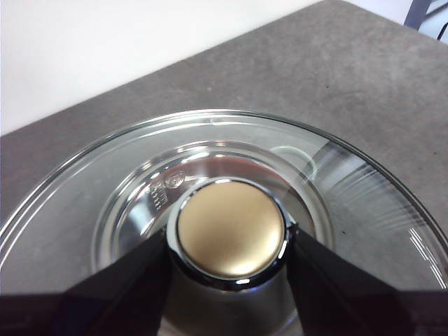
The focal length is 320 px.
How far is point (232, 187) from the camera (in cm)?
11.6
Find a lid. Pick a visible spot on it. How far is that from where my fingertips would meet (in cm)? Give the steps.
Where the fingertips would meet: pixel (228, 232), depth: about 13.3 cm
Lid: pixel (114, 185), depth: about 18.8 cm
Ahead = object depth - fingertip depth = 18.8 - 13.3 = 5.5 cm
Right of the fingertips: about -6.8 cm
Down from the fingertips: about -1.7 cm
Distance = sqrt(ahead^2 + right^2 + down^2) = sqrt(5.5^2 + (-6.8)^2 + (-1.7)^2) = 8.9 cm
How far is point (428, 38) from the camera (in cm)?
81.1
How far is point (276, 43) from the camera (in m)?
0.82
